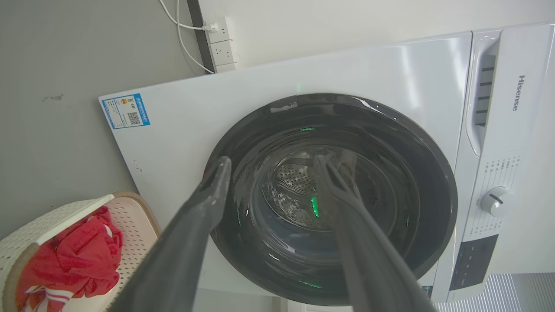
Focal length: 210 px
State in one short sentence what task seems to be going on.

The gripper seems to be doing laundry at a washing machine.

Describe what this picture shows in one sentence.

A gripper's two fingers are in front of a white Hisense front-loading washing machine with a dark round door, beside a light-coloured basket holding red fabric, with a power strip or socket by the wall.

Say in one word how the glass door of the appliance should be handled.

Gently

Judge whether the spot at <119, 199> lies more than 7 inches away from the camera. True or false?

true

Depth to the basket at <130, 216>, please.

16.8 inches

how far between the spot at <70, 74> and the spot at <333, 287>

30.1 inches

